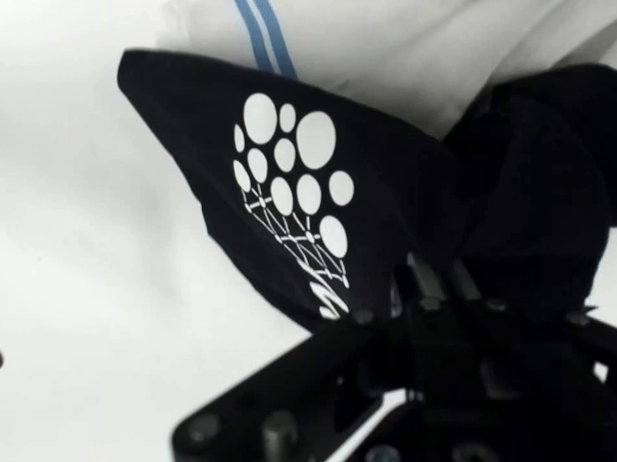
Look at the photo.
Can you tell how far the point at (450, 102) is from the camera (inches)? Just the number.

13.1

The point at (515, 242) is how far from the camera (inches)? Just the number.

6.5

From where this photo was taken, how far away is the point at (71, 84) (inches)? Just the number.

16.2

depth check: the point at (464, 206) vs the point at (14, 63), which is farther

point at (14, 63)

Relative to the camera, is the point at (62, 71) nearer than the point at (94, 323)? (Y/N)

Y

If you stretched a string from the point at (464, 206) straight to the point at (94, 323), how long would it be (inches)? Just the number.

18.2

